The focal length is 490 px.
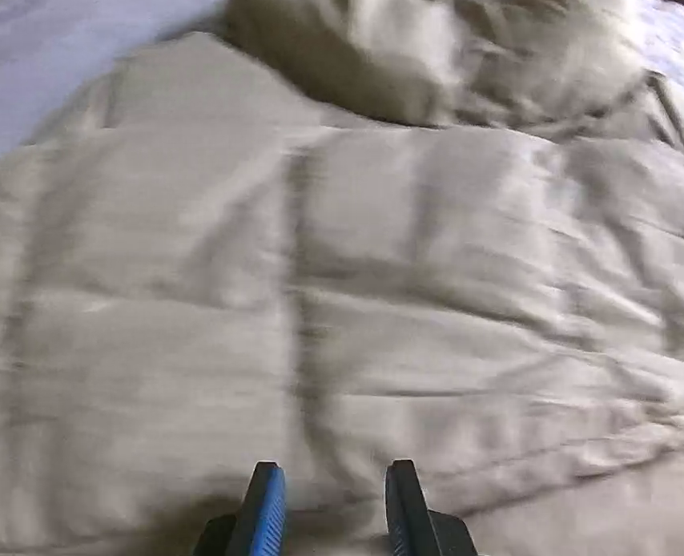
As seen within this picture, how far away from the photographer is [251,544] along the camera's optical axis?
77 mm

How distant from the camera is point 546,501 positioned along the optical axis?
0.148 meters

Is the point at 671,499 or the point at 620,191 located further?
the point at 620,191

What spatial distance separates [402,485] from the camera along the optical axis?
0.336 ft

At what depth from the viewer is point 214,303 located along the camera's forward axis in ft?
0.600

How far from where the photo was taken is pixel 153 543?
0.133m

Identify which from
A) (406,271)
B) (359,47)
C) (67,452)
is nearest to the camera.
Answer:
(67,452)

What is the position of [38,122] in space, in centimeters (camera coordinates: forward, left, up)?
(25.3, 18.2, 10.2)

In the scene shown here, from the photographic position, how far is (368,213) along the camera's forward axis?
0.205 metres

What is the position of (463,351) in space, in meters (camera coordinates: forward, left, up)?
(0.171, -0.043, -0.025)

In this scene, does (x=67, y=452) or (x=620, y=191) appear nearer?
(x=67, y=452)

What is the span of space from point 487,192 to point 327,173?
70 millimetres

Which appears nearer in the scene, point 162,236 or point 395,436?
point 395,436

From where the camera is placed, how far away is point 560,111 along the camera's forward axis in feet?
0.827

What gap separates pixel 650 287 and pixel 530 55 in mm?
142

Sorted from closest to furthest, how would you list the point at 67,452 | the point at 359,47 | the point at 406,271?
the point at 67,452, the point at 406,271, the point at 359,47

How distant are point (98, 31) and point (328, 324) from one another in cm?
29.5

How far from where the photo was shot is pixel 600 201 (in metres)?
0.205

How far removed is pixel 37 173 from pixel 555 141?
26.4cm

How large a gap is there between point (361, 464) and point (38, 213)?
0.172 m

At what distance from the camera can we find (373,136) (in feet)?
0.762

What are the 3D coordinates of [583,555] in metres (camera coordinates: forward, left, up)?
(0.137, -0.085, -0.092)

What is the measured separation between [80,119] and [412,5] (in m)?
0.184
